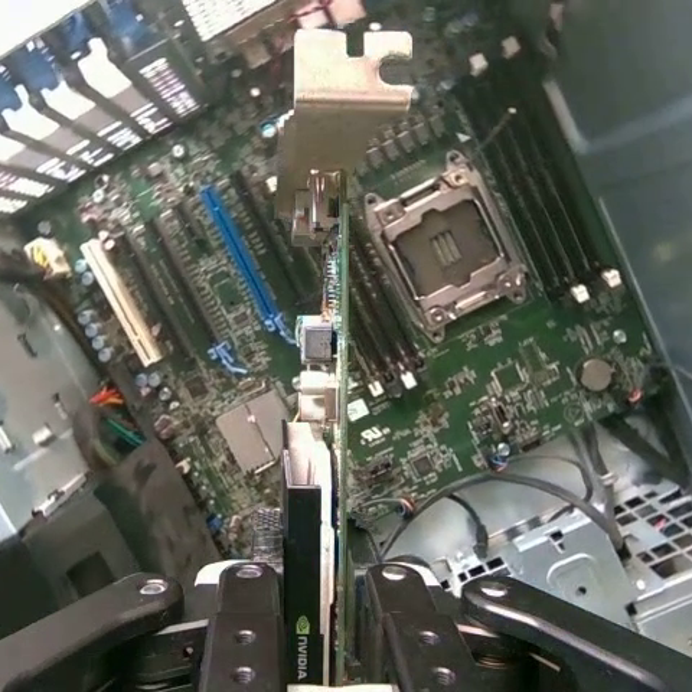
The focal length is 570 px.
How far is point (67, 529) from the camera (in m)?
0.253
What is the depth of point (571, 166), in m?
0.342
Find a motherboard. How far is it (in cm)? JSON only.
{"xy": [498, 338], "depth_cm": 36.0}
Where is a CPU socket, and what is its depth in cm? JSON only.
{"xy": [444, 241], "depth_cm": 35.1}
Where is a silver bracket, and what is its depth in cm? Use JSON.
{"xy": [345, 101], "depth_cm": 11.3}
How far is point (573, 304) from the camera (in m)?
0.354
